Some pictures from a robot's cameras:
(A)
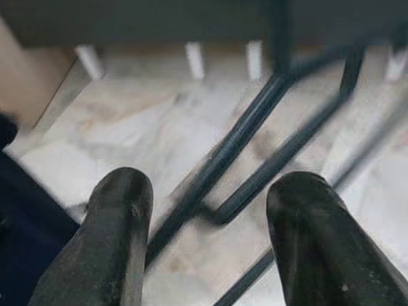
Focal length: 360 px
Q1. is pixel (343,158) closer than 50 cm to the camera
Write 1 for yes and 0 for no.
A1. 0

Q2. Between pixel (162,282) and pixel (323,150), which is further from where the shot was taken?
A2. pixel (323,150)

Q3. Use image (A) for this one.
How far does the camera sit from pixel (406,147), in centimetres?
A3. 91.6

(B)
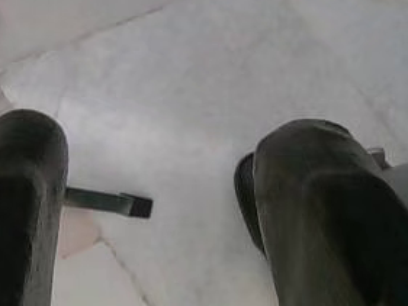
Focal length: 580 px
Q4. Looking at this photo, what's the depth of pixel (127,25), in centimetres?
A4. 61.8

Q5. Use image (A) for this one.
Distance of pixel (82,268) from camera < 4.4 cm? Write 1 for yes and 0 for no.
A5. 0

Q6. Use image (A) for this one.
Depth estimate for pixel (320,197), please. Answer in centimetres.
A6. 8.6

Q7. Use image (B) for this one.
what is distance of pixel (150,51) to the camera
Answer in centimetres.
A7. 61.7

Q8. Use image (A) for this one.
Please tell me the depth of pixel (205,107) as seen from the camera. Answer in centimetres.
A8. 108.9

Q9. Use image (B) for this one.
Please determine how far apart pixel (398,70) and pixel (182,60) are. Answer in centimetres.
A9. 22.3

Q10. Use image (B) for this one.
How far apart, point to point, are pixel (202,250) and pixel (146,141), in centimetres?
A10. 12.6

